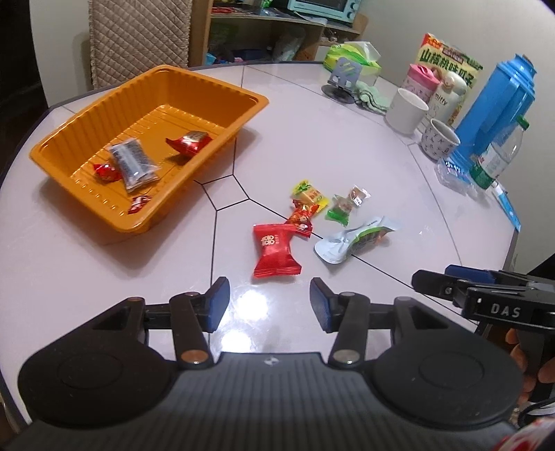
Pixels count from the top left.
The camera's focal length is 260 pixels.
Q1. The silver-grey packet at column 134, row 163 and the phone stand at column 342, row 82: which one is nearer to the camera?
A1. the silver-grey packet

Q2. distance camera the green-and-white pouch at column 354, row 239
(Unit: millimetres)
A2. about 280 mm

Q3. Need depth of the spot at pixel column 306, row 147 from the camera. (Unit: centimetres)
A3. about 40.7 cm

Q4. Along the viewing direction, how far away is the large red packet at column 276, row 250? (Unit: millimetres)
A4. about 256 mm

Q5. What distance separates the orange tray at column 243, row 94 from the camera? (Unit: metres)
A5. about 0.348 m

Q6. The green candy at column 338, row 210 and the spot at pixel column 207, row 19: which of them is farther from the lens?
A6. the spot at pixel column 207, row 19

